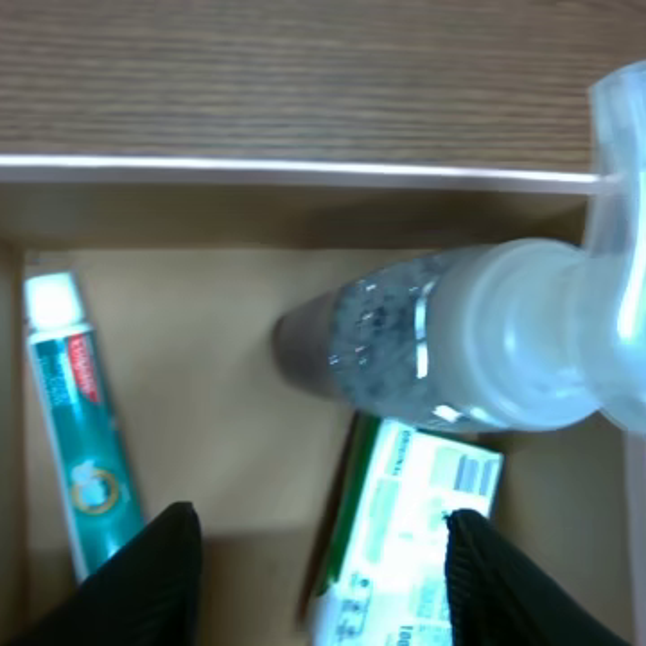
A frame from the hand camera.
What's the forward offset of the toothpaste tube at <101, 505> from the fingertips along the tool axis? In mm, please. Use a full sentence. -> The remaining forward travel before the fingers are even with the toothpaste tube at <101, 505> is 83 mm.
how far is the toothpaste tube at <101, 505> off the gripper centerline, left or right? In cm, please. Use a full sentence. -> Lining my fingers up with the toothpaste tube at <101, 505> takes a sideways move of 8 cm to the left.
